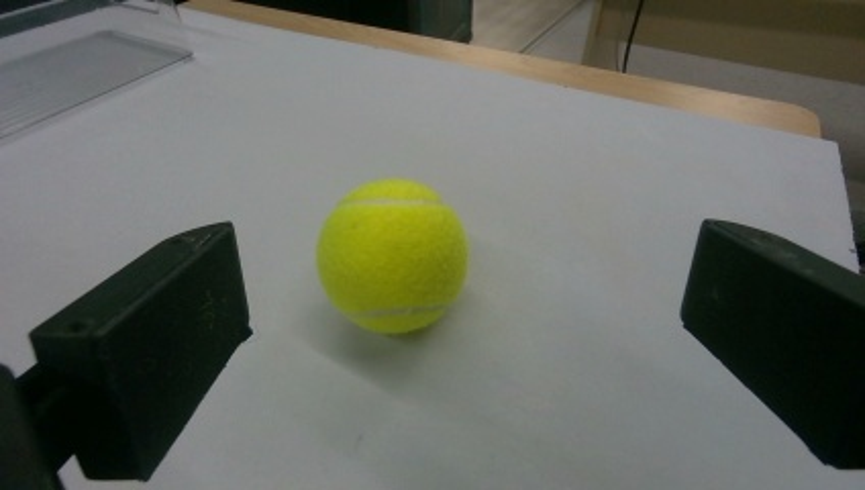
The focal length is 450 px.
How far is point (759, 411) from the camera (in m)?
0.174
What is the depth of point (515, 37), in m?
2.091
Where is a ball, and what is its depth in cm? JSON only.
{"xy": [394, 254], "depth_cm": 16.8}
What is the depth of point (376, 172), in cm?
30.2
